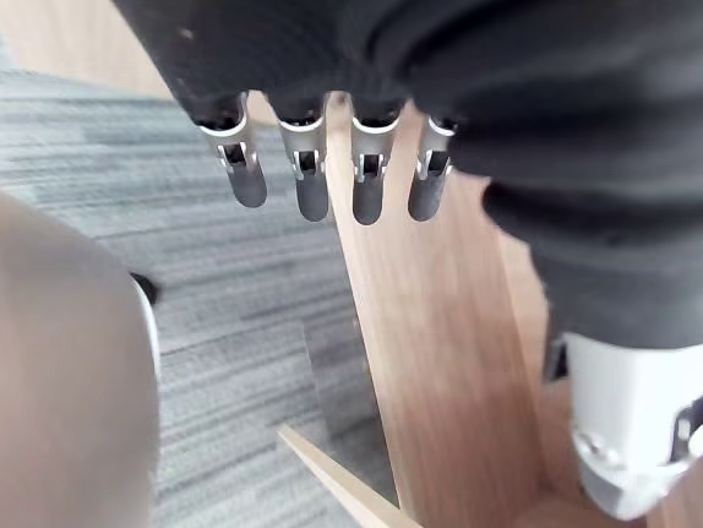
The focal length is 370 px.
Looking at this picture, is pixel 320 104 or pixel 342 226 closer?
pixel 320 104

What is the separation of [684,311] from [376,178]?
124mm

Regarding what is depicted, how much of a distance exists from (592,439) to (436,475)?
0.73 meters

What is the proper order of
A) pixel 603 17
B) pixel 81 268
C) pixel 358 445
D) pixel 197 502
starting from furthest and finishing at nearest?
pixel 358 445, pixel 197 502, pixel 81 268, pixel 603 17

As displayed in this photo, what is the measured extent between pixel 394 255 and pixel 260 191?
54.9 centimetres

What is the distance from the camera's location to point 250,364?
1.963 feet

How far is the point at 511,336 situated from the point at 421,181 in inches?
29.86

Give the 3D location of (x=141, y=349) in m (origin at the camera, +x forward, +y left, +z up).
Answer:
(0.119, 0.068, -0.028)

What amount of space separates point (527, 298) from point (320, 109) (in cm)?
77.1

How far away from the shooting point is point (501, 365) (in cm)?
77.9

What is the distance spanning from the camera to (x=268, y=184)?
65.5 cm

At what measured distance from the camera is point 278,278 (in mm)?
641

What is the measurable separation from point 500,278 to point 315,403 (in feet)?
1.55

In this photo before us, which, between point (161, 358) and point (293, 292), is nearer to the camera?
point (161, 358)

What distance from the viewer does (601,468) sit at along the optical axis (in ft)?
0.21

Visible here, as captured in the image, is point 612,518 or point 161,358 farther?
point 612,518

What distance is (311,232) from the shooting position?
2.244 feet

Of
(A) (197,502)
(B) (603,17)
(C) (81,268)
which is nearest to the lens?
(B) (603,17)

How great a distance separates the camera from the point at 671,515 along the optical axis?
0.31 metres

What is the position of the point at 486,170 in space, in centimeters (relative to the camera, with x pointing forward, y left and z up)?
(5.6, -2.0, 1.4)

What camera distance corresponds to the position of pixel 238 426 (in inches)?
22.68

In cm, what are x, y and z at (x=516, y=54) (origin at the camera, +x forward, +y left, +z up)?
(4.3, -1.8, 2.3)

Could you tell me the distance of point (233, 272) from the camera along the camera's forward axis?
606 millimetres
